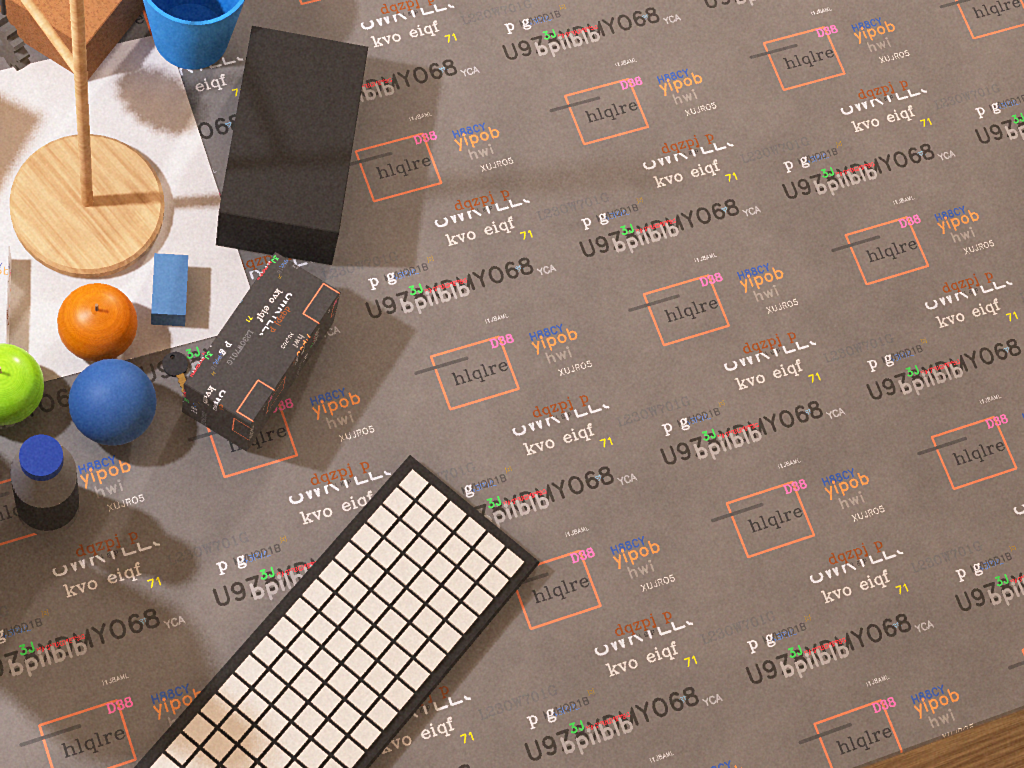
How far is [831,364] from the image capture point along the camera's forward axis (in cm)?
178.6

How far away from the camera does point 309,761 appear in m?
1.60

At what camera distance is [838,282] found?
5.940 ft

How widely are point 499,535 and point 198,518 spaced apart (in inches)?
9.02

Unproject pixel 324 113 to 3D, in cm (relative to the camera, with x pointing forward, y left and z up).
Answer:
(170.9, 14.6, 21.1)

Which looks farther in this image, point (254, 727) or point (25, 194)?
point (25, 194)

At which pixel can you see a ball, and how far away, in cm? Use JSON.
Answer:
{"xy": [112, 402], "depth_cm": 161.2}

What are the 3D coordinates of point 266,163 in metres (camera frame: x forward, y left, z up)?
(1.687, 0.189, 0.170)

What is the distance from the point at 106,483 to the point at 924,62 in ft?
2.58

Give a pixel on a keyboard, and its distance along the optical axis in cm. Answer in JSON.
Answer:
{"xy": [355, 637], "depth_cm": 163.2}

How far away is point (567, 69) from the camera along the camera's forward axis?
1.83 meters

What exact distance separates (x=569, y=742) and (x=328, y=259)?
421 millimetres

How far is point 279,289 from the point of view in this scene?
1656 millimetres

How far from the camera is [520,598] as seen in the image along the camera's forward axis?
5.512 ft

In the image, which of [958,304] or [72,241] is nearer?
[72,241]

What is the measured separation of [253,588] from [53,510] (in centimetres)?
16.6

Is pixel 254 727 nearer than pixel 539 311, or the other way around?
pixel 254 727

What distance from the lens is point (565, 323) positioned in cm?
176.0

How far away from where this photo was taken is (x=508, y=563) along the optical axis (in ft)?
5.48
